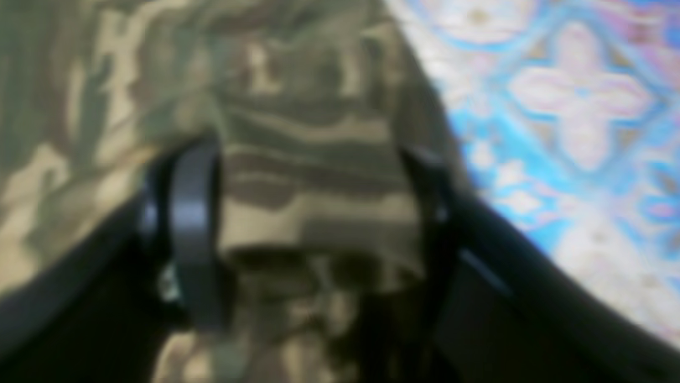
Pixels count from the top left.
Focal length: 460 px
<question>depth of the surface at 572,184
Tell me briefly.</question>
<answer>Somewhere near 25.8 cm.</answer>
<question>Let me check the distance from the surface at 671,4 to the surface at 499,205. Tell me briefly.</question>
<answer>It comes to 17.2 cm.</answer>
<question>From this vantage point, how far off is the surface at 671,4? Tell me briefly.</question>
<answer>Approximately 29.1 cm.</answer>
